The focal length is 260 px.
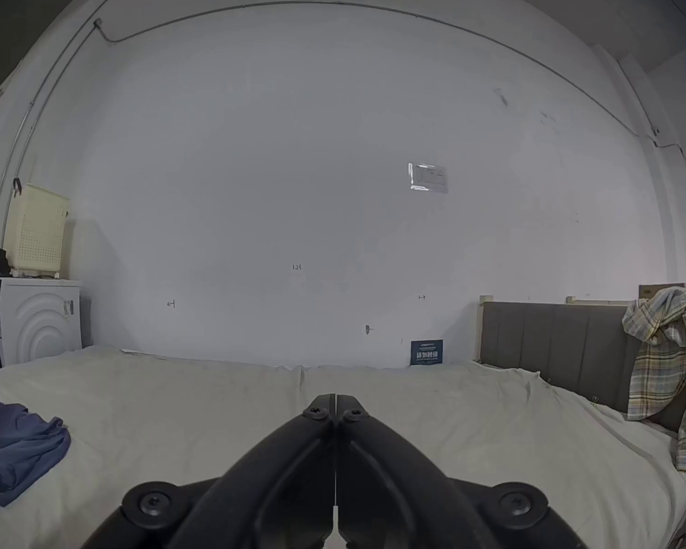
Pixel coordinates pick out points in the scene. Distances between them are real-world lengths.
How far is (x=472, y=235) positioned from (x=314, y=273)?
879 millimetres

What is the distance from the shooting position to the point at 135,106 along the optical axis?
1166 mm

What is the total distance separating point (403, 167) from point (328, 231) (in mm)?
536

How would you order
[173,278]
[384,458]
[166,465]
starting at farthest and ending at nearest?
1. [173,278]
2. [166,465]
3. [384,458]

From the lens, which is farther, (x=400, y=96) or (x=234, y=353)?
(x=400, y=96)

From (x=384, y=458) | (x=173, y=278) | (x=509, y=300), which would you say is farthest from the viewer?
(x=509, y=300)

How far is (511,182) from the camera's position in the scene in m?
1.377

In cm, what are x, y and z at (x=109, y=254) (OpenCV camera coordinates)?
(-133.6, -12.5, 109.6)

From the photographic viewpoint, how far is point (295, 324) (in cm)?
117.7

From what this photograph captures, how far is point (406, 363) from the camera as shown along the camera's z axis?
1.214m

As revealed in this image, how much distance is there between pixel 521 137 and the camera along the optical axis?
1.423 meters

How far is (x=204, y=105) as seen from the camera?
1216mm

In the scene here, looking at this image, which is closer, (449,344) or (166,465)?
(166,465)

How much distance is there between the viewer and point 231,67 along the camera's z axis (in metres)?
1.253

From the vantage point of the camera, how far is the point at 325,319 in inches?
46.97

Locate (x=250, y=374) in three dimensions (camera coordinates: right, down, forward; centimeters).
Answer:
(-35.6, 38.5, 91.3)

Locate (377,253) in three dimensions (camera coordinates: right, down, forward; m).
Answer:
(0.166, -0.101, 1.245)

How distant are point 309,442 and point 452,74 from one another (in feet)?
7.016

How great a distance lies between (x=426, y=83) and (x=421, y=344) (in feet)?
5.288

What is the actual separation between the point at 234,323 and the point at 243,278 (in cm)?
22.0

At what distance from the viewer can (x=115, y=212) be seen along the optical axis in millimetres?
1115

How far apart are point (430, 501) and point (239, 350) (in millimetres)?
1245

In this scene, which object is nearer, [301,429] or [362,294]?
[301,429]
